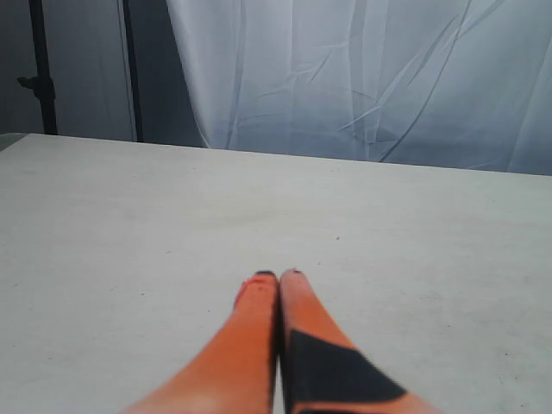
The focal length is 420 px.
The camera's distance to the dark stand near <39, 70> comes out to 72.3 centimetres.
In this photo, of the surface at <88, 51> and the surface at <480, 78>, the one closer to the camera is the surface at <480, 78>.
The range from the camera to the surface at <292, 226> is 50.4 centimetres.
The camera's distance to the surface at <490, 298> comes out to 41.4 centimetres.
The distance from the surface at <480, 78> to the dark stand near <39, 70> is 73.5 centimetres.
